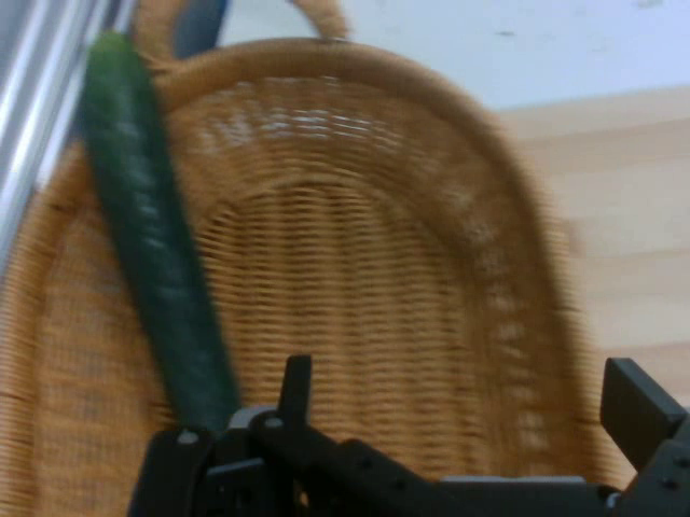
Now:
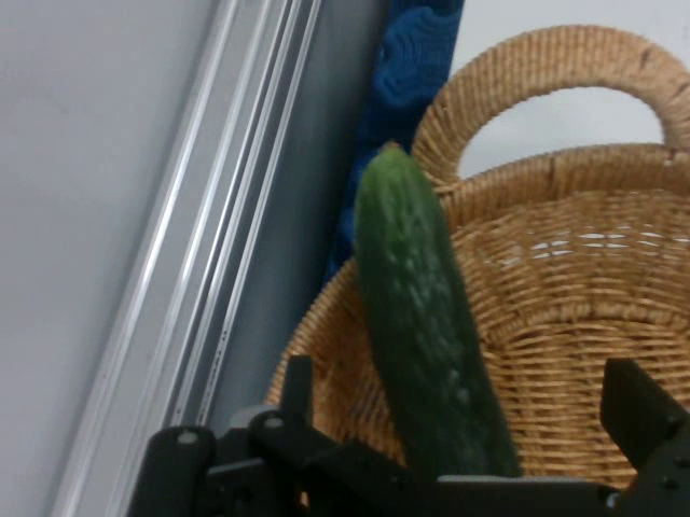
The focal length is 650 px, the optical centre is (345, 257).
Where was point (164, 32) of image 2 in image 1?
out of view
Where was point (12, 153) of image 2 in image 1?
out of view
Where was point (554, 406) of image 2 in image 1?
[266, 248]
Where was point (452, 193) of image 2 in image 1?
[167, 72]
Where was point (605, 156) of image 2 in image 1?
[278, 46]
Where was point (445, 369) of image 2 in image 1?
[132, 195]
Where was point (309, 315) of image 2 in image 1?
[57, 167]
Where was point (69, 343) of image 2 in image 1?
out of view
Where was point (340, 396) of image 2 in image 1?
[89, 236]
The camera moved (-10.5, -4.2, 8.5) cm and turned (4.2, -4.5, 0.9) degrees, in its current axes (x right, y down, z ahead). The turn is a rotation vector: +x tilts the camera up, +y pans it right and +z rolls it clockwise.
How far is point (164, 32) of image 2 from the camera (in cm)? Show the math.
In image 1: out of view, so can't triangulate
Estimated depth ≈ 47.8 cm
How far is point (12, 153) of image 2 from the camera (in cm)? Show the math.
In image 1: out of view, so can't triangulate
Estimated depth ≈ 37.6 cm
